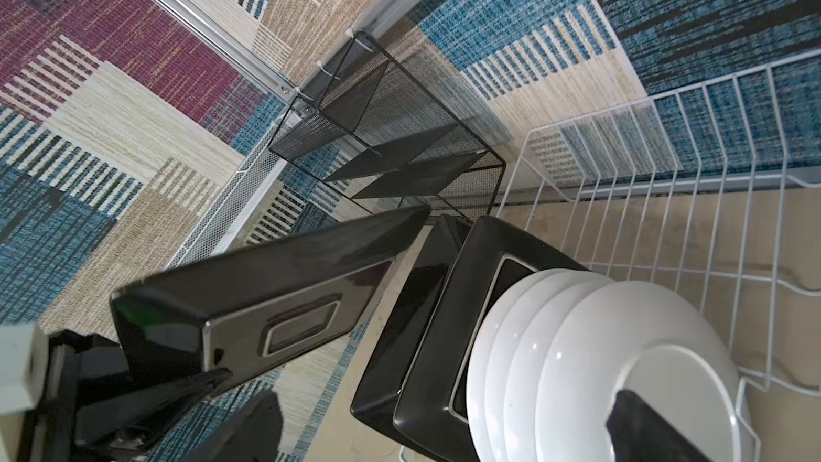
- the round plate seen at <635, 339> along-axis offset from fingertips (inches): 5
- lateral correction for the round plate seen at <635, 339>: right
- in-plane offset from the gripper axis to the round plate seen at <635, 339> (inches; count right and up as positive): (5, -4)
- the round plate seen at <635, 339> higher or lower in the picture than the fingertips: higher
